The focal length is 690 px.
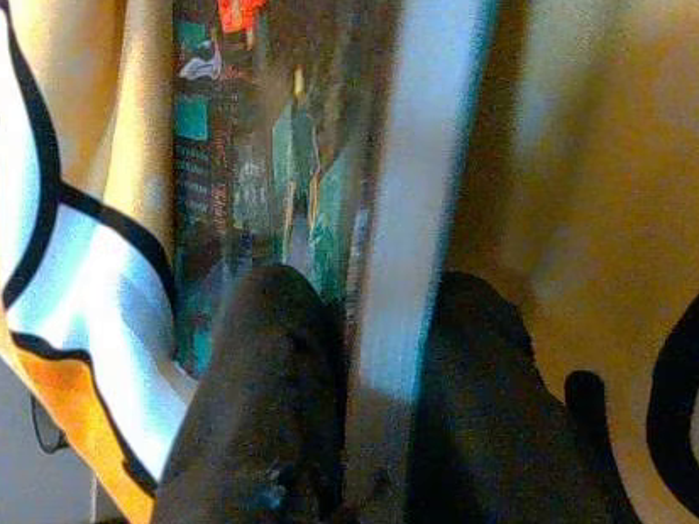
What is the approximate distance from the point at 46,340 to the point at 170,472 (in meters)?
0.153

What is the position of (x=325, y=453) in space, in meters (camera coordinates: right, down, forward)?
(-0.002, 0.017, 0.062)

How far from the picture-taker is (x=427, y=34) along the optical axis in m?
0.067

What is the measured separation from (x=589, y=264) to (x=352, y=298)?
0.133 feet

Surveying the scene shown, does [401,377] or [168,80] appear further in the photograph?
[168,80]

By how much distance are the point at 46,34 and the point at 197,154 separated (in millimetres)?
50

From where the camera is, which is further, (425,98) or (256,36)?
(256,36)

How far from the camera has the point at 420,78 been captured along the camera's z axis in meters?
0.067

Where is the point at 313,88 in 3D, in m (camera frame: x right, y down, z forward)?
(-0.005, -0.023, 0.093)

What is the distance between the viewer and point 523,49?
89 mm

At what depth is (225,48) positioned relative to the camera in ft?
0.459

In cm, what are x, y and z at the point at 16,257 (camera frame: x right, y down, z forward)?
(-9.5, -0.1, 19.2)

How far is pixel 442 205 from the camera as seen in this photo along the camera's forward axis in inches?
2.75

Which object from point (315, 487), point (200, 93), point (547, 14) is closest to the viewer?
point (315, 487)

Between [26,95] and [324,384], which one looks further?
[26,95]

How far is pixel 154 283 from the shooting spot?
18.3cm

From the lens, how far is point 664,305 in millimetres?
92

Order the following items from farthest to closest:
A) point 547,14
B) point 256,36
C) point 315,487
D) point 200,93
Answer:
1. point 200,93
2. point 256,36
3. point 547,14
4. point 315,487

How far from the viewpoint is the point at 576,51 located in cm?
8.7

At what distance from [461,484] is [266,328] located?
0.024 meters

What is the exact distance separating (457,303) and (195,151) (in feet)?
0.349

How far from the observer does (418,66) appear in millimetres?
67
